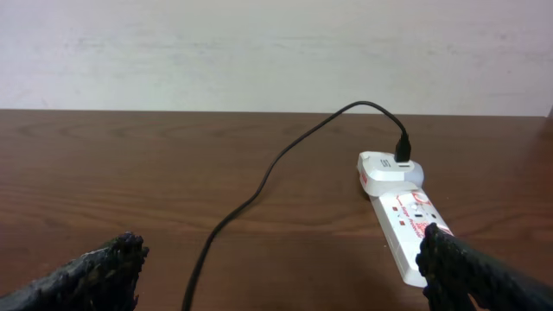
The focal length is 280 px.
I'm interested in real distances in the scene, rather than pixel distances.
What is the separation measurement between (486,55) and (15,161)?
2.906ft

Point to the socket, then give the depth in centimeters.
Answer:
[402, 207], 31.2 centimeters

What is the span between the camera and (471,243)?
300 mm

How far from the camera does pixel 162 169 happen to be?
436 millimetres

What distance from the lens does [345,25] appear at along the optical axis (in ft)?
1.75

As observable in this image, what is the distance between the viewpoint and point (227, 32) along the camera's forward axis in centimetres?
54.7

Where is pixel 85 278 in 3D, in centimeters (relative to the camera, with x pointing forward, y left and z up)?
(7.1, 4.8, -3.2)

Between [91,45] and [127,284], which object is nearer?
[127,284]

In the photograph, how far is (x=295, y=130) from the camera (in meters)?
0.55

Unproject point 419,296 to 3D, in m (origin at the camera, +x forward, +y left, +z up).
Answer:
(0.251, -0.131, -0.129)

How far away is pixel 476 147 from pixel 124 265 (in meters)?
0.56

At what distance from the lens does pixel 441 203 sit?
357 millimetres

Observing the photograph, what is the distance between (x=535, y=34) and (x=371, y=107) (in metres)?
0.32

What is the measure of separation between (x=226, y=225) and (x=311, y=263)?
0.11 meters

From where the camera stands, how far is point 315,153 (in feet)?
1.53

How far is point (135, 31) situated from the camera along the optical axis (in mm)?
549

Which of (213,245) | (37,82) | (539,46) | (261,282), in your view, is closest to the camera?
(261,282)

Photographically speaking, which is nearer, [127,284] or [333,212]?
[127,284]
